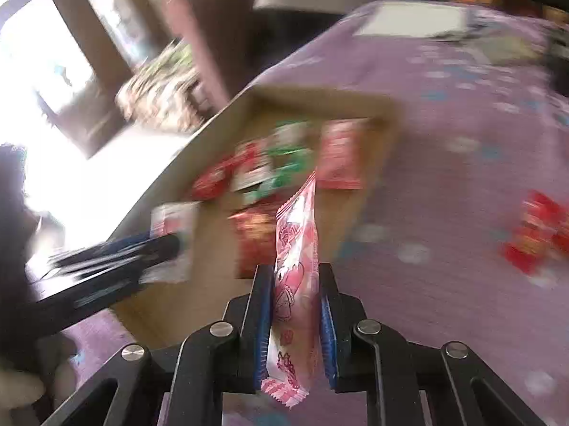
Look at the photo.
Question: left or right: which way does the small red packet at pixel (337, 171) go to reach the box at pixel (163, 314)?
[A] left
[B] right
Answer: A

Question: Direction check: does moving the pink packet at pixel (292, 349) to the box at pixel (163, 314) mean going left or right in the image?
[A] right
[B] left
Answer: B

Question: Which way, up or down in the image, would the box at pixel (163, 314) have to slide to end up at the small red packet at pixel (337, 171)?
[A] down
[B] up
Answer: B

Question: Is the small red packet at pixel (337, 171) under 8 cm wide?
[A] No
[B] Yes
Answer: B

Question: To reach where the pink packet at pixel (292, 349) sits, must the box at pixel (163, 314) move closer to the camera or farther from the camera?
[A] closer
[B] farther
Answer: A

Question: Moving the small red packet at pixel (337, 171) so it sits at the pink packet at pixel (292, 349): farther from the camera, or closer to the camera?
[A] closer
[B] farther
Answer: A

